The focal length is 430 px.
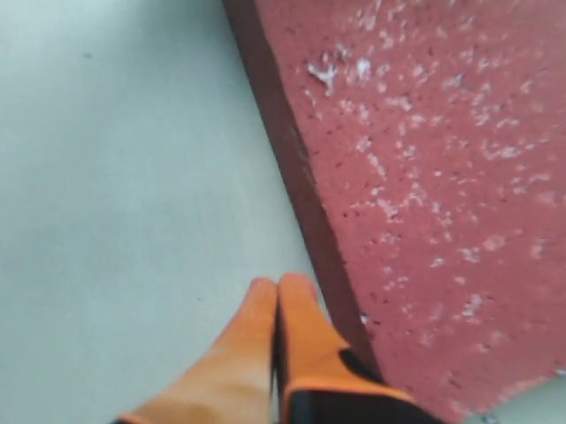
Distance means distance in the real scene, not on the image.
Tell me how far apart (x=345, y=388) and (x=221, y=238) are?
0.12m

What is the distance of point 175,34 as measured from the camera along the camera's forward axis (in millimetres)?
192

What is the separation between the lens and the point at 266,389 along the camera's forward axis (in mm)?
67

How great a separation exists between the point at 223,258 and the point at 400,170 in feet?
0.27

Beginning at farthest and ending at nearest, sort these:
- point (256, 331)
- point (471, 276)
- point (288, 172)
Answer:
point (288, 172) > point (471, 276) > point (256, 331)

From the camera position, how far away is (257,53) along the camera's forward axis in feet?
0.57

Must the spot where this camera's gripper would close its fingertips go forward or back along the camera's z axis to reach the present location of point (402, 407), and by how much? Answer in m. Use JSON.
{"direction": "back", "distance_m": 0.057}

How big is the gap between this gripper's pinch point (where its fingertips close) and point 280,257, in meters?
0.07

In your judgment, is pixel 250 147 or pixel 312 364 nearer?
pixel 312 364

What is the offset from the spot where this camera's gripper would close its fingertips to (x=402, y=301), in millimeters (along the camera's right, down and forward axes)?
(43, 6, 33)

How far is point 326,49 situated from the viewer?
16.3 centimetres

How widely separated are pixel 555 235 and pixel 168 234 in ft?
0.50

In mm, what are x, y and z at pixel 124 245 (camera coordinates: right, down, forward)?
(-65, 21, 179)

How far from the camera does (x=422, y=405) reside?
0.477 ft

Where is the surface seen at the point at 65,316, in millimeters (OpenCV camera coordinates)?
(-86, 49, 173)

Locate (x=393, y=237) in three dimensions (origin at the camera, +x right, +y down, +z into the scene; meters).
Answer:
(0.040, 0.016, 0.157)

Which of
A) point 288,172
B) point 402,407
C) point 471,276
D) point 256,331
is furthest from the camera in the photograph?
point 288,172

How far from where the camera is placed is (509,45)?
17.6 centimetres

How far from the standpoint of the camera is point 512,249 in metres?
0.16

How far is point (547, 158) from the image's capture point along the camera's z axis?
0.561 feet

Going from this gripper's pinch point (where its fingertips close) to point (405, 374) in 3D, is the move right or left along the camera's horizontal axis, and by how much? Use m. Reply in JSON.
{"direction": "right", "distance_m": 0.042}

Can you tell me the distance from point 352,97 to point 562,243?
0.316 feet

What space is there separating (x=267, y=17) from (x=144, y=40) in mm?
62

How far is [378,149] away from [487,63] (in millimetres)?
59

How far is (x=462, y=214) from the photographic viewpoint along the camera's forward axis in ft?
0.54

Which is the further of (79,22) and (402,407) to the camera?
(79,22)
